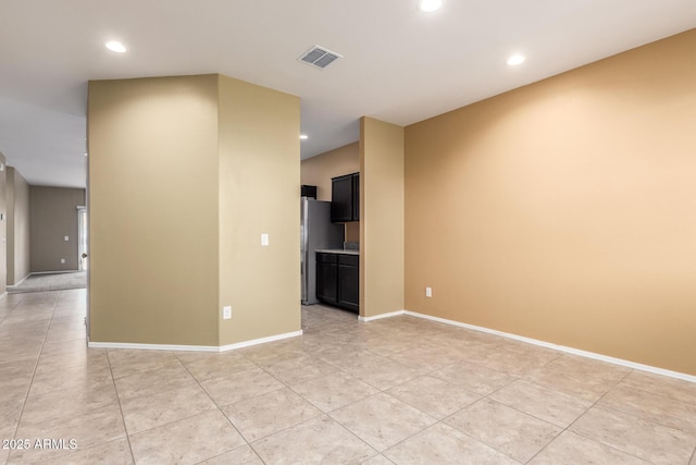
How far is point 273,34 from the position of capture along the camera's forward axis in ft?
8.82

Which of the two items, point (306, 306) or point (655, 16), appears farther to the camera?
point (306, 306)

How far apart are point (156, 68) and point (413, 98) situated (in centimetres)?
274

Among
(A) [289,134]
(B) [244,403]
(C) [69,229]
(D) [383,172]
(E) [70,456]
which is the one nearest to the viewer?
(E) [70,456]

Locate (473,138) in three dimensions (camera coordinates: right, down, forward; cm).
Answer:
(156, -116, 415)

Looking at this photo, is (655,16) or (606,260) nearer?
(655,16)

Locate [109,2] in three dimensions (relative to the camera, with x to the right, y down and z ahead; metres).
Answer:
(-1.64, -1.58, 2.31)

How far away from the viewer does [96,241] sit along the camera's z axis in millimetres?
3428

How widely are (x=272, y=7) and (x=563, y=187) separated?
308cm

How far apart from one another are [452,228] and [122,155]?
3864 mm

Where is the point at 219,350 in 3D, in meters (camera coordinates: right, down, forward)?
(-1.29, 1.17, 3.35)

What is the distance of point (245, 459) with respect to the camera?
1.73 m

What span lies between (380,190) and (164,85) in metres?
2.81

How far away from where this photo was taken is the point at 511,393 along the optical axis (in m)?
2.45

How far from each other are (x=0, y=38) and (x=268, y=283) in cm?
302

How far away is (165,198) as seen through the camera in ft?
11.2

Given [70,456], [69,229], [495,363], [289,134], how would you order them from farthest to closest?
1. [69,229]
2. [289,134]
3. [495,363]
4. [70,456]

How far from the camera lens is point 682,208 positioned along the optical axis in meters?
2.68

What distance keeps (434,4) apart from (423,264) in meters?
3.15

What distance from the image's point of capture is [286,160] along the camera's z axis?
12.6ft

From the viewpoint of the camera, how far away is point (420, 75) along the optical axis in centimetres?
343

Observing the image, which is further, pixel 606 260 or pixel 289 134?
pixel 289 134

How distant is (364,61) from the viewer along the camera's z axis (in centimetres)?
314
